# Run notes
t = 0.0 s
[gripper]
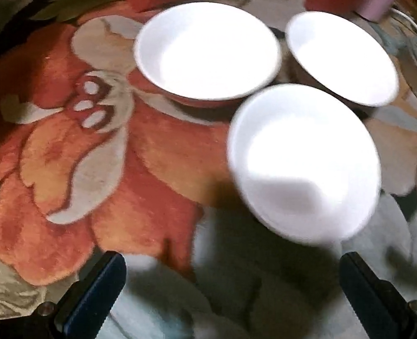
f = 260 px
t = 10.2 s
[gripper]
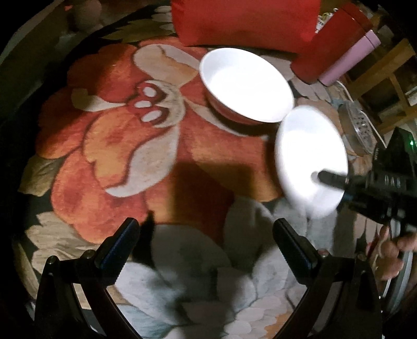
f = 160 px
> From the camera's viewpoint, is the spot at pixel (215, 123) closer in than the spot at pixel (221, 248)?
No.
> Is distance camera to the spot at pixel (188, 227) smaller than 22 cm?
Yes.
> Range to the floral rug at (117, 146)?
Approximately 15 cm.
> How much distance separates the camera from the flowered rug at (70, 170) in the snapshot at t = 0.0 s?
Approximately 19 cm.
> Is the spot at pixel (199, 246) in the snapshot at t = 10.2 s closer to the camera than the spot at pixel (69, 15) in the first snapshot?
Yes.
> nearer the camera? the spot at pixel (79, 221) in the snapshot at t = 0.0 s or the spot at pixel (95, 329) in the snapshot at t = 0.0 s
The spot at pixel (95, 329) in the snapshot at t = 0.0 s.
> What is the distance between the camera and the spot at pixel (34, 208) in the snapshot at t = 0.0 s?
Approximately 18 cm.
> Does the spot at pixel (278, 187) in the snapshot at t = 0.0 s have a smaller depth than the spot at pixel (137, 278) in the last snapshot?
No.
